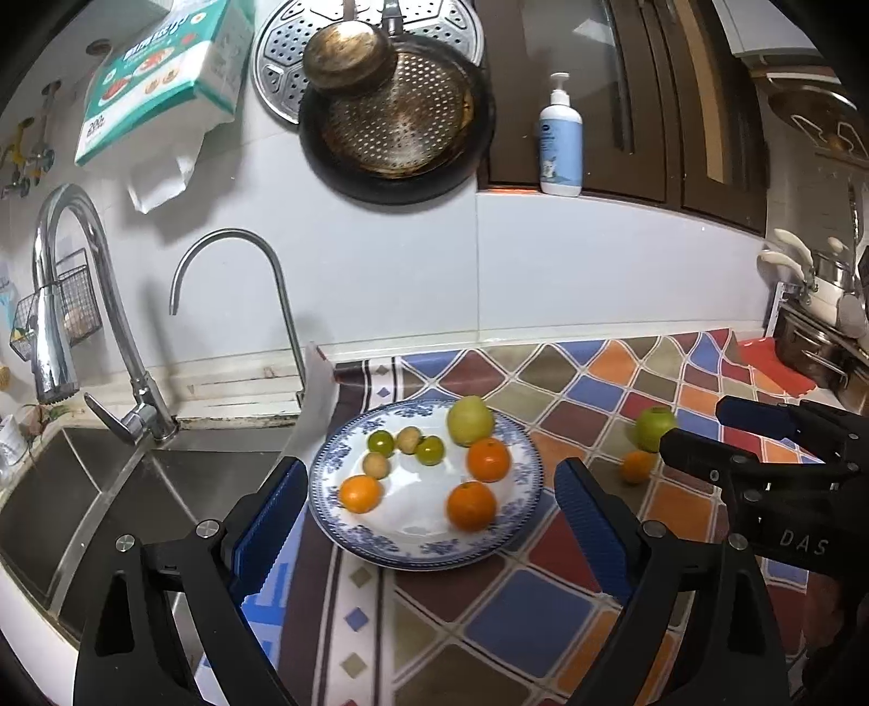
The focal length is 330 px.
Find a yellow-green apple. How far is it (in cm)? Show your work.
Location: (471, 420)
Edge pixels: (447, 431), (490, 409)
Size in the image = √((490 - 447)² + (431 - 409)²) = 48 px
Real size ≈ 4.8 cm
Distance = focal length × real size / size in the image = 330 × 4.8 / 48 = 33.0 cm
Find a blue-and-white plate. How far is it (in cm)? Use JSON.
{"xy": [434, 547], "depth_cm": 22.8}
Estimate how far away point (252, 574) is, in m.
0.063
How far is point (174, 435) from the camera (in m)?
0.394
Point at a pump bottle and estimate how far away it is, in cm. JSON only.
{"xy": [560, 142], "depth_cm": 34.0}
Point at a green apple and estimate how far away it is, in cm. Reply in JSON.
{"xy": [655, 428], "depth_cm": 28.3}
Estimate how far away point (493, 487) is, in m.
0.283
